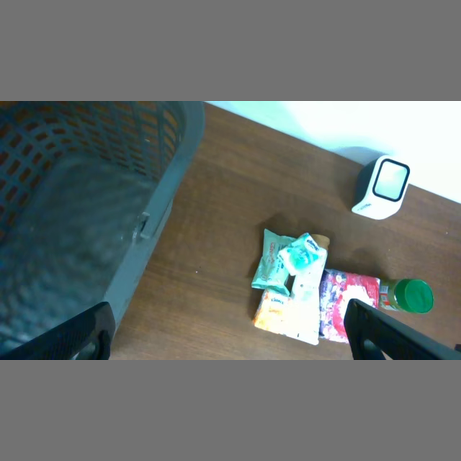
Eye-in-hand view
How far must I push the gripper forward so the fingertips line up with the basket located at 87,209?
Approx. 335mm.
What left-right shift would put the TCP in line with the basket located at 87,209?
Left by 268mm.
